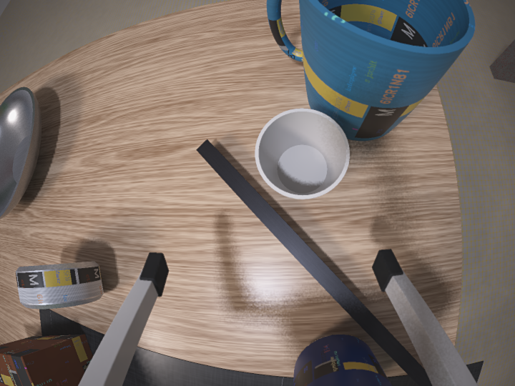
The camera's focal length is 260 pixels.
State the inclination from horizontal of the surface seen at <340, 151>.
~82 degrees.
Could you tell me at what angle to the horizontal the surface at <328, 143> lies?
~79 degrees.
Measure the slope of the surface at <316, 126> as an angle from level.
~81 degrees.
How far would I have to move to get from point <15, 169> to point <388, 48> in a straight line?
~17.8in.
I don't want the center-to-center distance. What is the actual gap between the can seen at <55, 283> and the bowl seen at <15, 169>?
~3.5in.
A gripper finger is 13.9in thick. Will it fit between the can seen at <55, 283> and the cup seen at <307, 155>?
No.
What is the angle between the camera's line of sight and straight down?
~13 degrees.
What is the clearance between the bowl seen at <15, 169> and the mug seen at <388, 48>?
~10.6in.
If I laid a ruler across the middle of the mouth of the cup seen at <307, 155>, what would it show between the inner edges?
~2.2in.
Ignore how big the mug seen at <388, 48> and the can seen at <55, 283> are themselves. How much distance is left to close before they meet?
~8.8in.
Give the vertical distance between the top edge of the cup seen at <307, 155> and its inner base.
~1.7in.
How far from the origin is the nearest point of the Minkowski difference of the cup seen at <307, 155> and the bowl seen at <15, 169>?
~10.0in.
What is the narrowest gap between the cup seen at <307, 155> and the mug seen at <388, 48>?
~0.3in.
